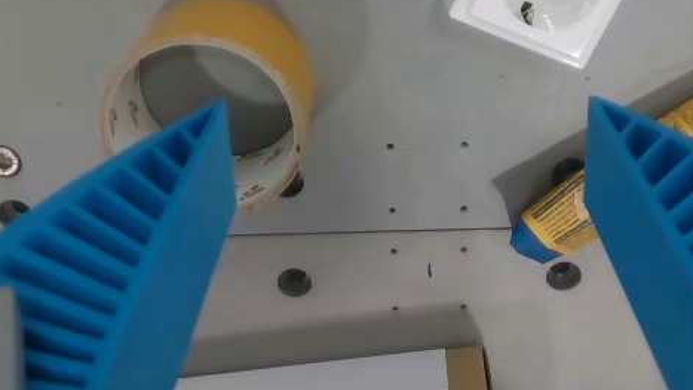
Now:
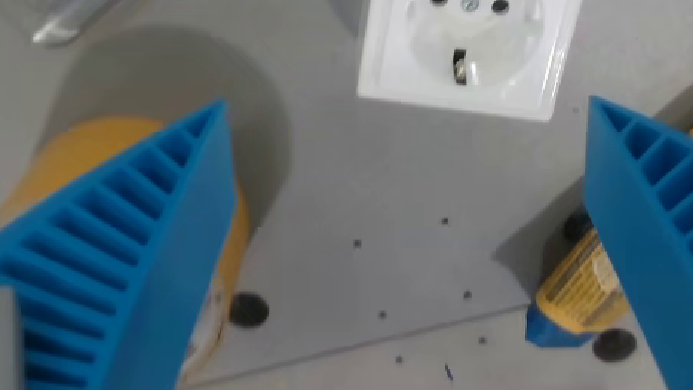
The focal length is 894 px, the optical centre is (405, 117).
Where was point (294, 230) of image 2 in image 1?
[344, 124]
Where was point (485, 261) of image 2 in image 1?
[486, 184]
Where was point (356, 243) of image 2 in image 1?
[389, 146]
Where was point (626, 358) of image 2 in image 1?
[571, 288]
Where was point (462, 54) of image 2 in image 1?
[529, 5]
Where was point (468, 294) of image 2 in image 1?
[464, 208]
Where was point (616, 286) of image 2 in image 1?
[588, 217]
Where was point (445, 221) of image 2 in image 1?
[464, 144]
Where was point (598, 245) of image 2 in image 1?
[581, 183]
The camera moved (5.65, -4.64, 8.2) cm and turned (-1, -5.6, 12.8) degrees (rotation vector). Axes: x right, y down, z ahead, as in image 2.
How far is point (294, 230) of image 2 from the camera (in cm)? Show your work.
Same point in image 1: (344, 124)
Lens distortion: small
Without the rotation = (344, 124) rotated by (1, 5.6, -12.8) degrees = (432, 112)
Disparity in x = 432 - 294 = 138 px
Pixels from centre = 432 - 405 = 27 px
Depth = (focal length * move right - pixels from centre * move ahead) / disparity = (894 * 5.65 - 27 * 8.2) / 138 = (5051.1 - 221.4) / 138 = 4829.7 / 138 = 35.0 cm
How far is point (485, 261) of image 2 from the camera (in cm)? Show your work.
Same point in image 1: (486, 184)
Lens distortion: small
Without the rotation = (486, 184) rotated by (1, 5.6, -12.8) degrees = (586, 140)
Disparity in y = 140 - 261 = -121 px
Pixels from centre = 140 - 117 = 23 px
Depth = (focal length * move down - pixels from centre * move ahead) / disparity = (894 * (-4.64) - 23 * 8.2) / (-121) = (-4148.16 - 188.6) / (-121) = -4336.76 / (-121) = 35.8 cm
